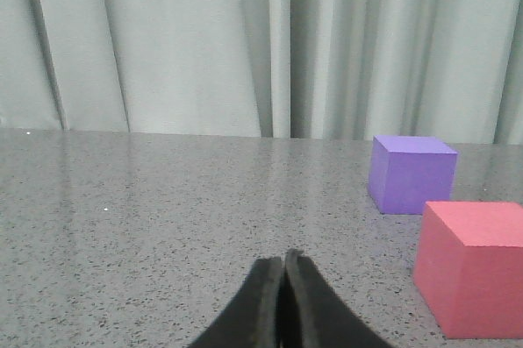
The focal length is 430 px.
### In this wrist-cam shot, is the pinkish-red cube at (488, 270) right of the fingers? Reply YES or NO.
YES

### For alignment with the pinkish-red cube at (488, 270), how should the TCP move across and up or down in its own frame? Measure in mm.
110 mm right, then 49 mm down

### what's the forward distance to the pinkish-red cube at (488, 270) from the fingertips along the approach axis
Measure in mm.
99 mm

